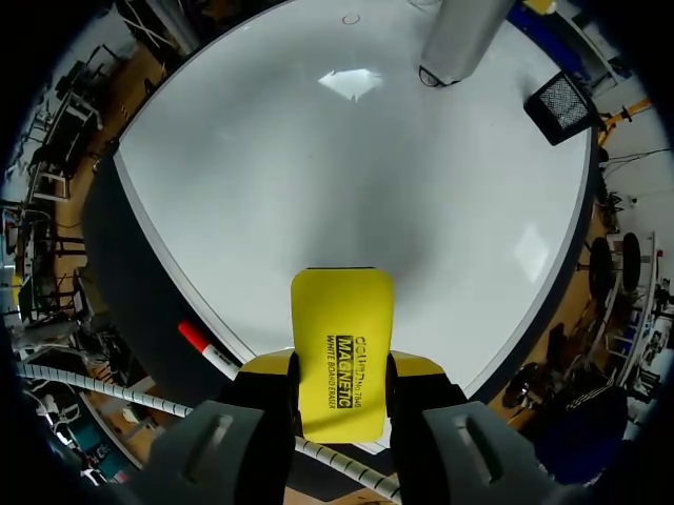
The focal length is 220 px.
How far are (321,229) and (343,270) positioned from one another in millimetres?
80

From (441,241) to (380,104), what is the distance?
142mm

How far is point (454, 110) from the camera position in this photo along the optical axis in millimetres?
174

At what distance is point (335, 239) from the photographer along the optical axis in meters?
0.17

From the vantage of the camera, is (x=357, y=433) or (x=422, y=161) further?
(x=422, y=161)

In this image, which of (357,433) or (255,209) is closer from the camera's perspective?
(357,433)

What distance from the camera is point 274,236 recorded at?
0.17m

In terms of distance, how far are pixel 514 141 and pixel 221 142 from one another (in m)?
0.32

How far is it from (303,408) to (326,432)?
0.076ft

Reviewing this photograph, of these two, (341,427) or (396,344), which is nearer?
(341,427)

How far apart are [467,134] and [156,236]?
34.2cm

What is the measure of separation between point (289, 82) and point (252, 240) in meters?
0.17

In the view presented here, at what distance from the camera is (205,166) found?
0.17 metres

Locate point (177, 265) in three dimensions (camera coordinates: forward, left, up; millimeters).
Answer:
(175, 163, -8)

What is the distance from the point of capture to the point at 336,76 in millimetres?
175

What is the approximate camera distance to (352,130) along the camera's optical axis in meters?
0.17

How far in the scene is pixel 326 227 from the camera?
17.5 centimetres

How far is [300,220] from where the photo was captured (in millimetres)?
175

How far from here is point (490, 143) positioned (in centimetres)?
17.4

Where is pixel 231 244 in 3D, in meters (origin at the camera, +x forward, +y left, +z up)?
(0.175, 0.096, 0.011)

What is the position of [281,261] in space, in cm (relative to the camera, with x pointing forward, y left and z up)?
(17.5, 4.9, -0.3)
